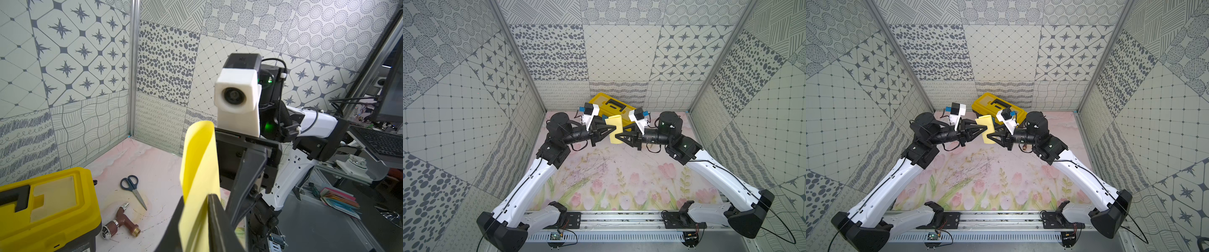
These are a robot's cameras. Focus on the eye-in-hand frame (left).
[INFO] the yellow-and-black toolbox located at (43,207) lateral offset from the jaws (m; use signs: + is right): -0.33
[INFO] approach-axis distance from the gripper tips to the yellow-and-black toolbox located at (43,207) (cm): 13
